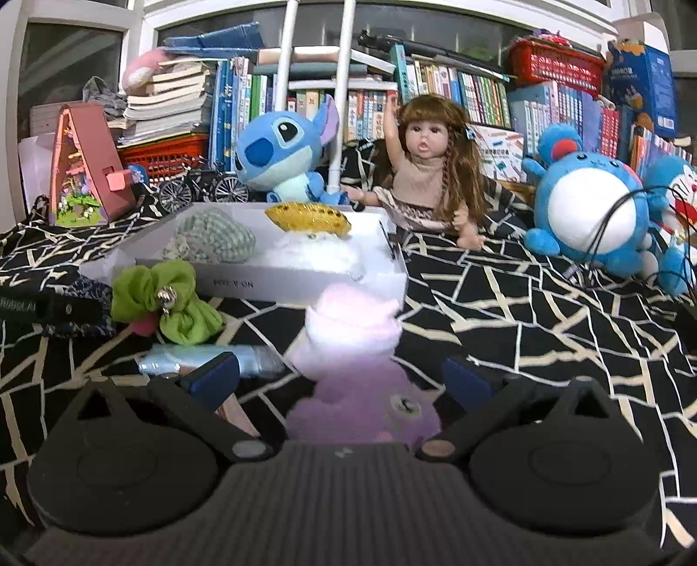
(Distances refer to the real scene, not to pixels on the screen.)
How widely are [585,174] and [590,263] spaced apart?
13.2 centimetres

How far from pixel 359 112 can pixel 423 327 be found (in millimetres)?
453

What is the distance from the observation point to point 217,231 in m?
0.299

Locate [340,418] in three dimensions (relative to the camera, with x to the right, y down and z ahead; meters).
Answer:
(-0.001, 0.061, 0.132)

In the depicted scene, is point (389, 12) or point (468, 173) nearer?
point (468, 173)

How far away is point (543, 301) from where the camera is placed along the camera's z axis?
302 mm

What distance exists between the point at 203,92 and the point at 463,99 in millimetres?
497

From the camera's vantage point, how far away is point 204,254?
28.9 cm

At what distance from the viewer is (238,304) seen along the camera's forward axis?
0.268m

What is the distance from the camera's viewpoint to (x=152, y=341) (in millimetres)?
214

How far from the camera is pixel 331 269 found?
272mm

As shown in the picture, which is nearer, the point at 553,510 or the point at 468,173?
the point at 553,510

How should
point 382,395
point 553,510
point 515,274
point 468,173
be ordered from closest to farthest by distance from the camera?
point 553,510 → point 382,395 → point 515,274 → point 468,173

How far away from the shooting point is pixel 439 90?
53.6 cm

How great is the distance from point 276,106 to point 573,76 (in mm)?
616

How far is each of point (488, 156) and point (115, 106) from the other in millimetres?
810

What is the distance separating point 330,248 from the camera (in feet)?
0.944

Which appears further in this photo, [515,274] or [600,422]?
[515,274]

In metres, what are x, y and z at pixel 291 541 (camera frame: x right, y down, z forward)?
(-0.007, 0.037, 0.034)

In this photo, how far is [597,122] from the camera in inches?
18.49

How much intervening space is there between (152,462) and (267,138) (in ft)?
1.486

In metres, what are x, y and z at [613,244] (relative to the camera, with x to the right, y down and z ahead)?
(0.384, -0.046, 0.343)

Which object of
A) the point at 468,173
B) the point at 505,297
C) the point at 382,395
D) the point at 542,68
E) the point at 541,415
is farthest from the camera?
the point at 542,68
